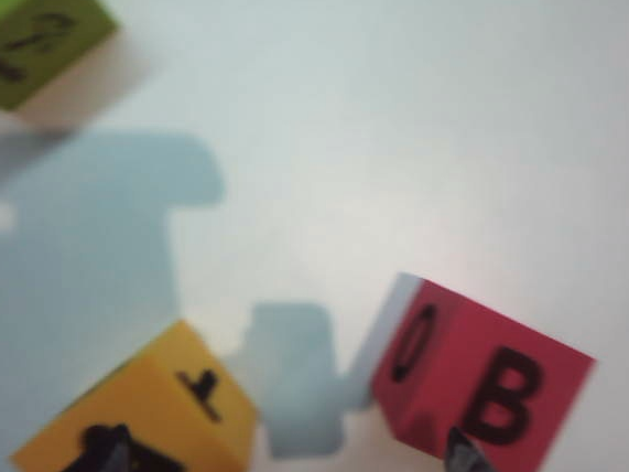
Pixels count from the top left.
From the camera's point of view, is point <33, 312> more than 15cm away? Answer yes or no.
Yes

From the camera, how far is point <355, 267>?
Looks like 20.4cm.

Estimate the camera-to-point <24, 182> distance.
That's 19.5cm.

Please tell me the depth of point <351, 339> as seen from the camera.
About 20.5cm from the camera.

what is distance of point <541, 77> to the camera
20.5cm from the camera.

